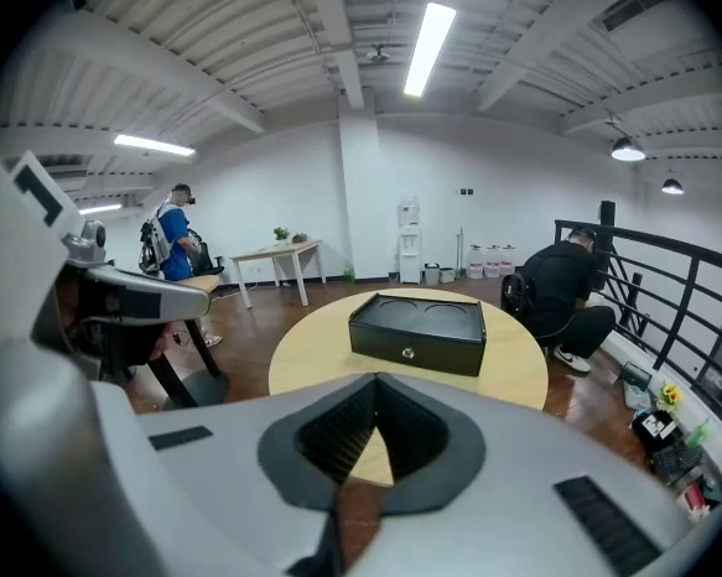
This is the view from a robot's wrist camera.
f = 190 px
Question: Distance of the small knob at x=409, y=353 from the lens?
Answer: 300 mm

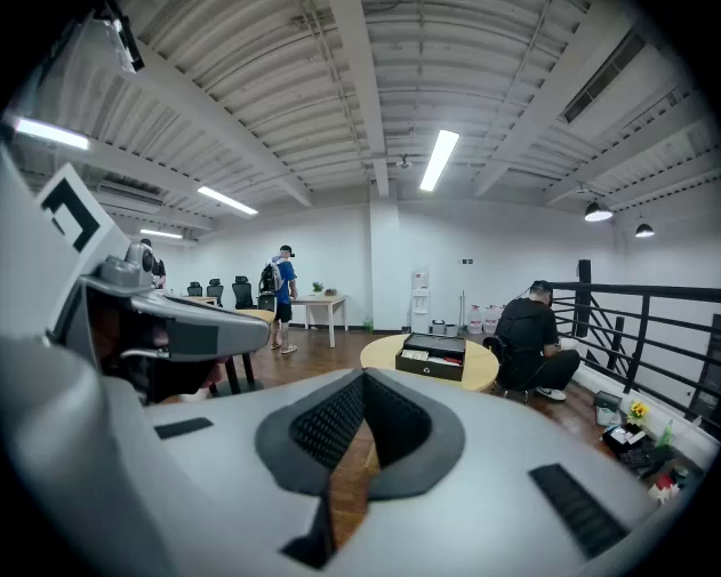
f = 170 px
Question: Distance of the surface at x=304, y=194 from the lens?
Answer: 3149 mm

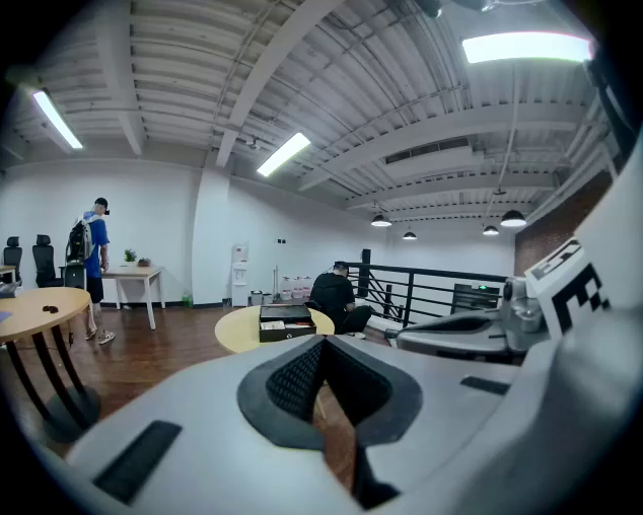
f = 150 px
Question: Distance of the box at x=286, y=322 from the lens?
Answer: 652 mm

